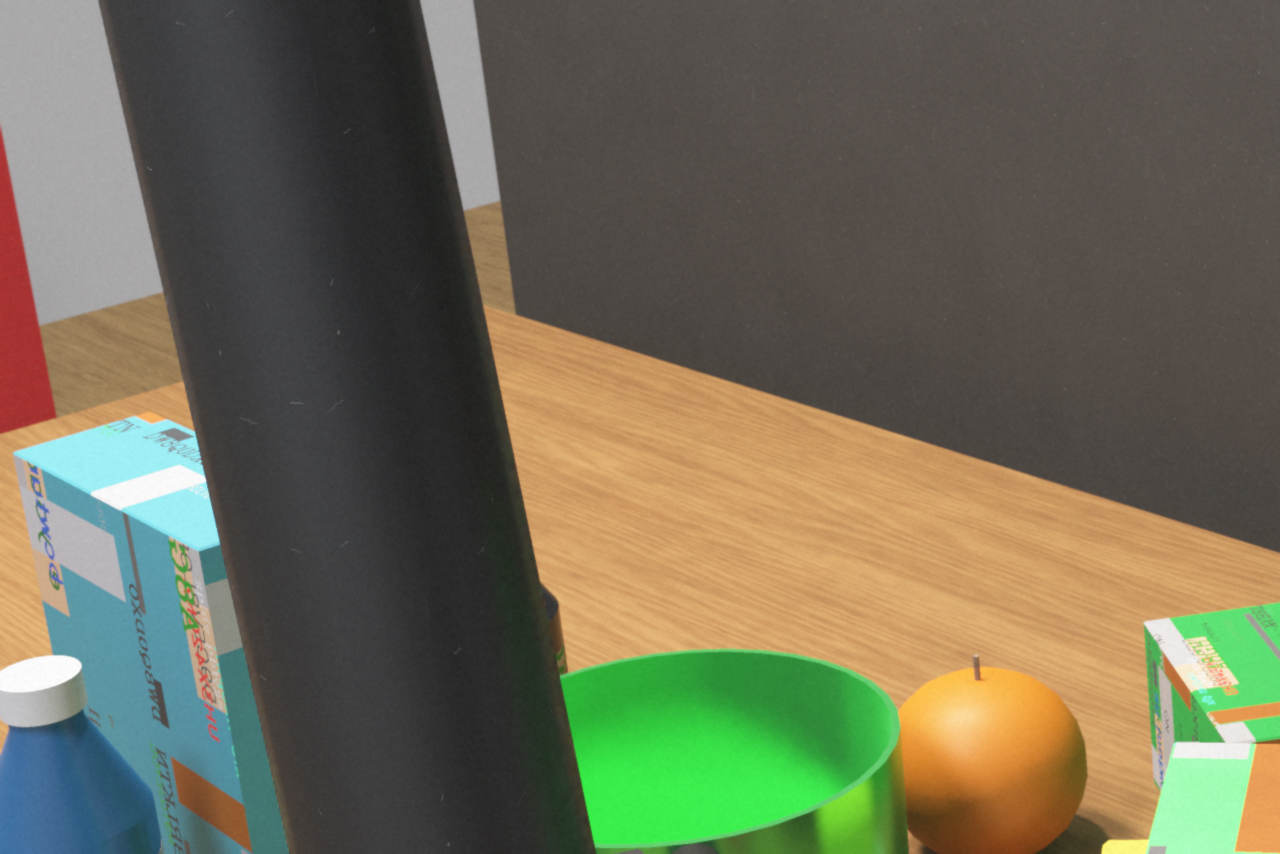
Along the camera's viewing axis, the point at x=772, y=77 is 172 cm out.
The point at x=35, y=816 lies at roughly 95 cm from the camera.
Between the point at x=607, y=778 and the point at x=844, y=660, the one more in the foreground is the point at x=607, y=778.
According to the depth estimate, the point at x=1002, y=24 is 153 cm from the camera.
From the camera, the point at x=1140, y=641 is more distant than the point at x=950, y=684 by 20 cm.
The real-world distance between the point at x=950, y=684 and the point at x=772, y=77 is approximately 69 cm.
